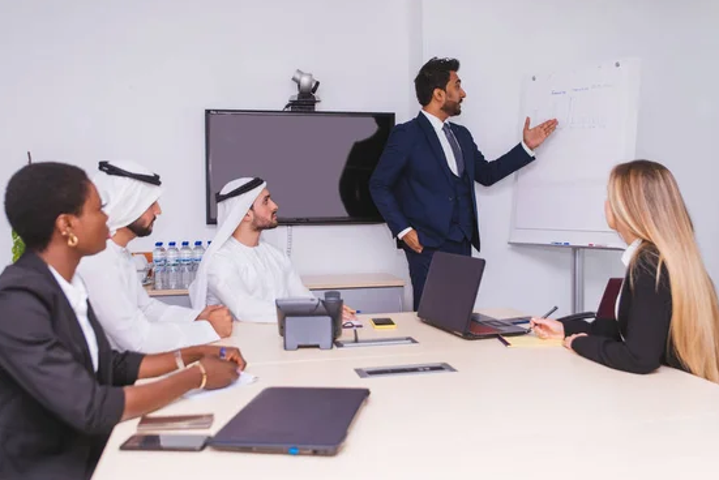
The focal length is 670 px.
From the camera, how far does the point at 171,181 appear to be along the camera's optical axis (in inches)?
175

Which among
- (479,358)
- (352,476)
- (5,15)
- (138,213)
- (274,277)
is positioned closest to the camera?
(352,476)

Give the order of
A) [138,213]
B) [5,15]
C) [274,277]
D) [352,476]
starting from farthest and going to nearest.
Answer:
[5,15]
[274,277]
[138,213]
[352,476]

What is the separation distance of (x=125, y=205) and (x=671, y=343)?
2.03m

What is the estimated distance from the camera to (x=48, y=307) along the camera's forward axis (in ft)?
4.95

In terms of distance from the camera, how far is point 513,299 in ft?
15.3

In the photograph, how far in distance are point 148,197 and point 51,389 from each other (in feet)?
4.63

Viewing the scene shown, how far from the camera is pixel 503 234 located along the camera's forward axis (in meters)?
4.59

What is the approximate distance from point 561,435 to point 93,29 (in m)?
4.05

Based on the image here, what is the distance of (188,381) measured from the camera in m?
1.67

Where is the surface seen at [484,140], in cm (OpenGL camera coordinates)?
(85, 68, -453)

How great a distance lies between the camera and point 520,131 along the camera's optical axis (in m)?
4.52

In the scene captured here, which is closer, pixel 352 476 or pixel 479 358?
pixel 352 476

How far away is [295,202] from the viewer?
4.53 m

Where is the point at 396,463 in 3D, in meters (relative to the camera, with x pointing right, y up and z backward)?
(0.07, -0.43, -1.28)

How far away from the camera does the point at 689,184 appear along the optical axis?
481 centimetres

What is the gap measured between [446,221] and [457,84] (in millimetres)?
831

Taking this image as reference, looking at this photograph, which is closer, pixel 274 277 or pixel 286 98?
pixel 274 277

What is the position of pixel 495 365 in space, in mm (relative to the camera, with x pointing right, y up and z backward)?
(408, -378, -2019)

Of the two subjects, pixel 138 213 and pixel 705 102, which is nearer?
pixel 138 213

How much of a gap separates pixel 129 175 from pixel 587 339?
72.0 inches

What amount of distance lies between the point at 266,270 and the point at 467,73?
2.08 meters

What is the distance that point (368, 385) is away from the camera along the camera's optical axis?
182 centimetres
